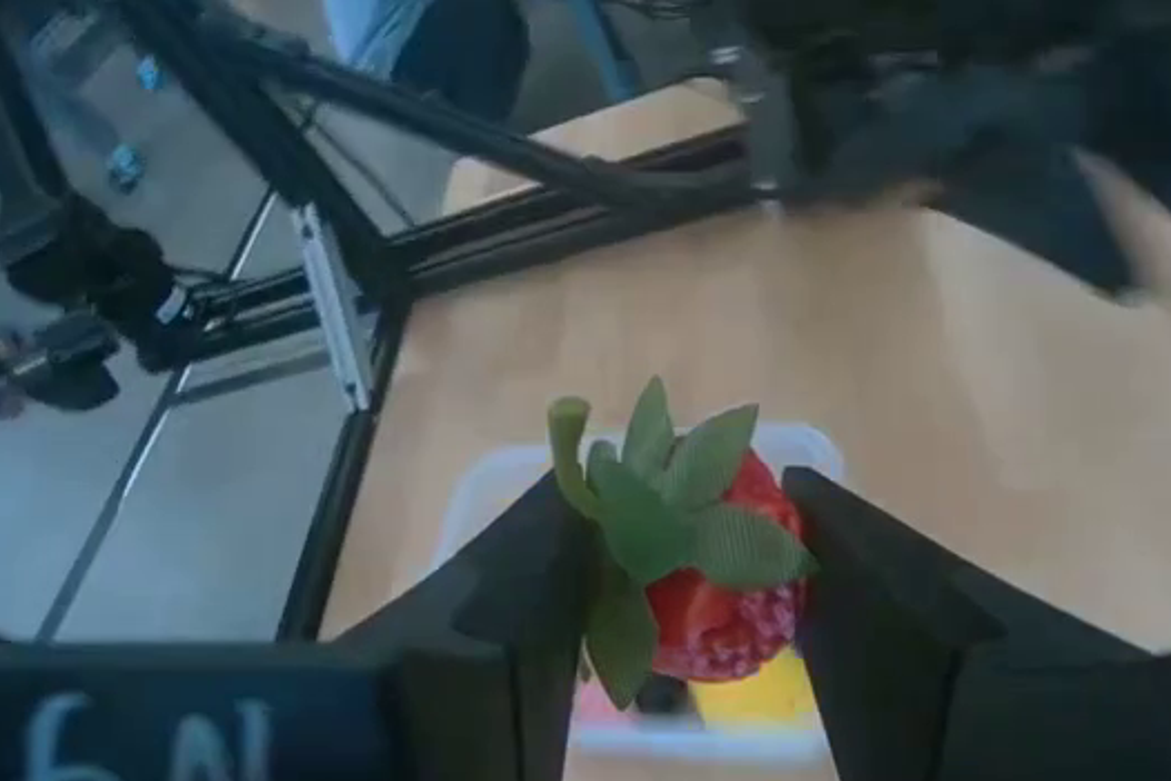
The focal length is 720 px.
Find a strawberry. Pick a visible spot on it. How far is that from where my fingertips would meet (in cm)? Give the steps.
Where the fingertips would meet: pixel (684, 526), depth ≈ 10.9 cm
Strawberry: pixel (709, 564), depth ≈ 8.2 cm
Ahead = object depth - fingertip depth = 8.2 - 10.9 = -2.7 cm
Right of the fingertips ≈ 0.0 cm
Down from the fingertips ≈ 0.0 cm
Distance = √(ahead² + right² + down²) = √((-2.7)² + 0.0² + 0.0²) = 2.7 cm
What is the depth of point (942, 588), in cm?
7.0
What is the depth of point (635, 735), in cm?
31.9
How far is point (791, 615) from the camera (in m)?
0.09
